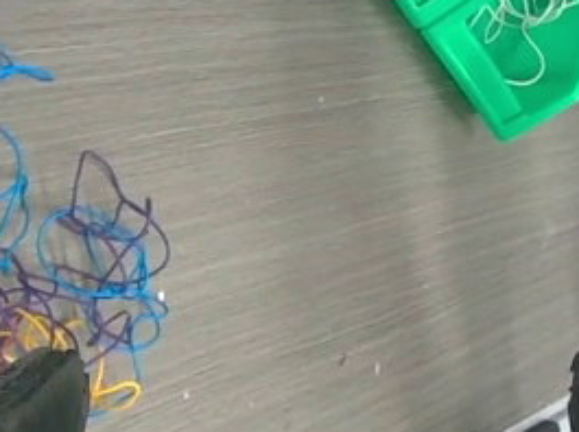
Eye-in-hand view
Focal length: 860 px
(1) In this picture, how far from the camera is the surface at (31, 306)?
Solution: The surface at (31, 306) appears at a camera distance of 44.9 centimeters.
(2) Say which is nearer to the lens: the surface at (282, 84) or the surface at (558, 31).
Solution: The nearer to the camera, of the surface at (282, 84) and the surface at (558, 31), is the surface at (282, 84).
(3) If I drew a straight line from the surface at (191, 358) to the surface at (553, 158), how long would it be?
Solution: The direct distance between the surface at (191, 358) and the surface at (553, 158) works out to 39.7 centimeters.
